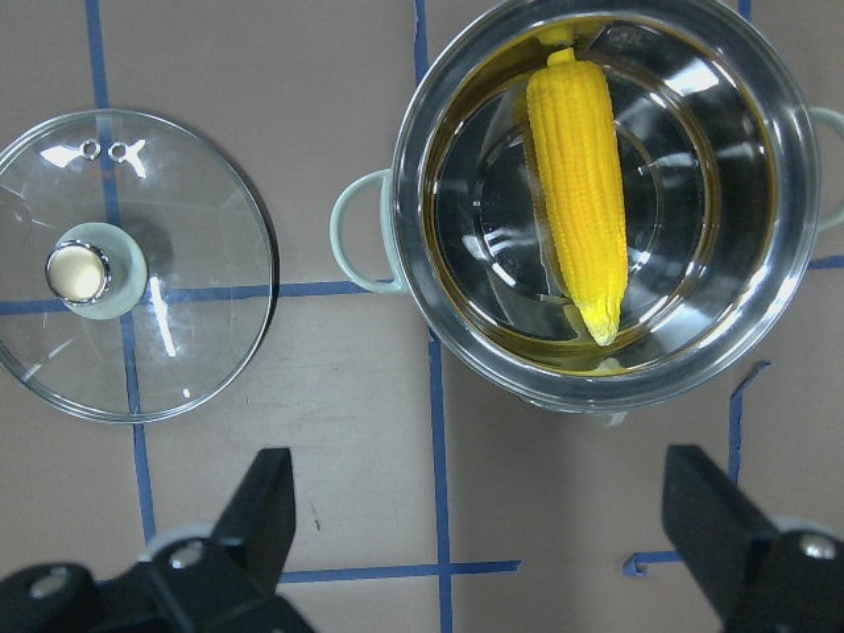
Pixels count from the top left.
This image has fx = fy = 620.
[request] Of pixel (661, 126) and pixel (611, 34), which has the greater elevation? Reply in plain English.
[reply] It's pixel (611, 34).
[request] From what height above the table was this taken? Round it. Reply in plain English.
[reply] It's 48 centimeters up.
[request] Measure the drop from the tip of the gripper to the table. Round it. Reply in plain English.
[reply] The drop is 32 centimeters.
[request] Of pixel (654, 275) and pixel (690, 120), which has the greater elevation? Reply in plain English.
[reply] Pixel (690, 120) is higher.
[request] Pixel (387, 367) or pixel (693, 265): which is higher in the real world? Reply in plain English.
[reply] It's pixel (693, 265).
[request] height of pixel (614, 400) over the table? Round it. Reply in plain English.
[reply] It's 13 centimeters up.
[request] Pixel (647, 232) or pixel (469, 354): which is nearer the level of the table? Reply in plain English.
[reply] Pixel (647, 232) is lower.
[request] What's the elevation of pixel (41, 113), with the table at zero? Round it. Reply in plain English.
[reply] It's 0 centimeters up.
